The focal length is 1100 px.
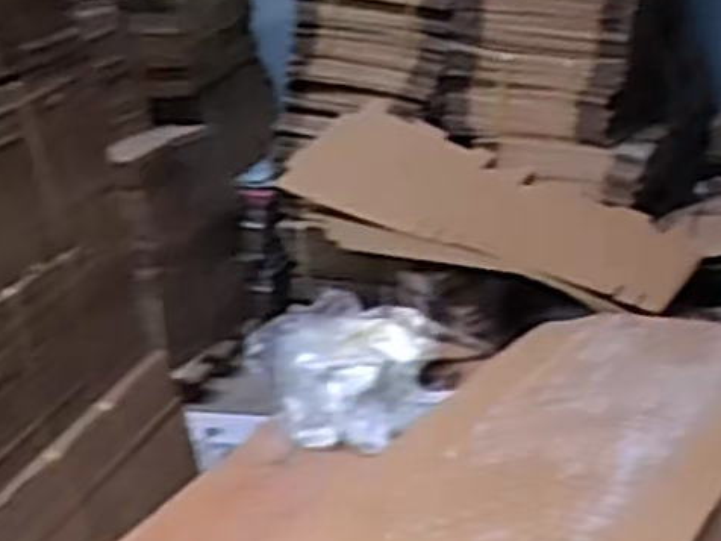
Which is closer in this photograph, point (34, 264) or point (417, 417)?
point (417, 417)

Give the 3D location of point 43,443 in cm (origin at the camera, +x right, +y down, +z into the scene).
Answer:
(-49.2, 26.9, 178.4)

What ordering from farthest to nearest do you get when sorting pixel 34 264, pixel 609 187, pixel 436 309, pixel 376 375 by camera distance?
pixel 609 187 → pixel 436 309 → pixel 34 264 → pixel 376 375

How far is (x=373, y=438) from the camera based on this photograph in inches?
57.08

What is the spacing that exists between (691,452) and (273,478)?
526mm

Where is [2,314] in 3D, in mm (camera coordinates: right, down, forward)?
(-529, 64, 1699)

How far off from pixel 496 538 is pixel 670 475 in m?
0.213

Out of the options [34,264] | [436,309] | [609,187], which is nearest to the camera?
[34,264]

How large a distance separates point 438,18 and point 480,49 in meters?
0.126

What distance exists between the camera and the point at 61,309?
1810 mm

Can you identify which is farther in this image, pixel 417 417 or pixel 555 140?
pixel 555 140

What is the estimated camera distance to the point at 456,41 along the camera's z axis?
8.523 feet

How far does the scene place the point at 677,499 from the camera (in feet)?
3.661

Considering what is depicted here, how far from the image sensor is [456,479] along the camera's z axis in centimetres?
127.0

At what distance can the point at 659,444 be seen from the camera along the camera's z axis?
4.087 feet

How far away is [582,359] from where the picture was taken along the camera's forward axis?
1.511 m

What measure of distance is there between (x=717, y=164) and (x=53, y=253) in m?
1.684

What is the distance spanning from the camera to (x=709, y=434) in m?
1.253

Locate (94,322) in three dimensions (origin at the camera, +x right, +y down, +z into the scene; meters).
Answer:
(-0.437, 0.085, 1.880)

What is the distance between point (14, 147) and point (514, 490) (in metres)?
0.945

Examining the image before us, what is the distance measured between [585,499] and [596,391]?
1.056ft

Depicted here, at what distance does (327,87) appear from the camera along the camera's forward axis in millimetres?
2773

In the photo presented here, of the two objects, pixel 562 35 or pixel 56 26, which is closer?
pixel 56 26
